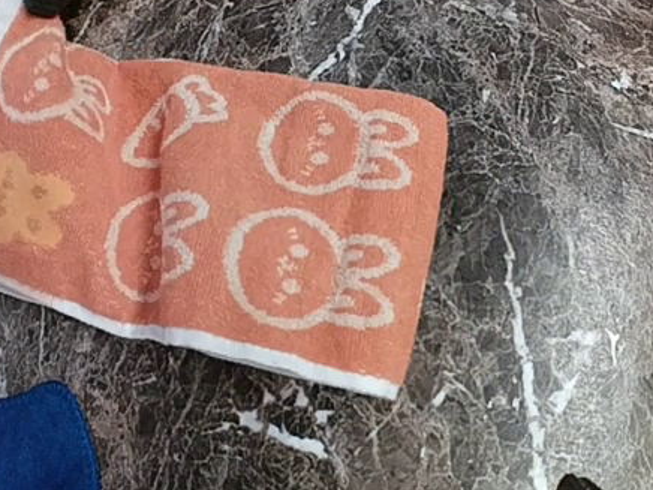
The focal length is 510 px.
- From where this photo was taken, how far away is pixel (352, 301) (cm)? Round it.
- Depth: 19cm.
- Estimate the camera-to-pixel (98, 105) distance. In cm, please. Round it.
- Depth: 22cm.
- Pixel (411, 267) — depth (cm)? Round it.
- Estimated at 20cm.
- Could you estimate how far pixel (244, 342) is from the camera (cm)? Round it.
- I'd estimate 18cm.
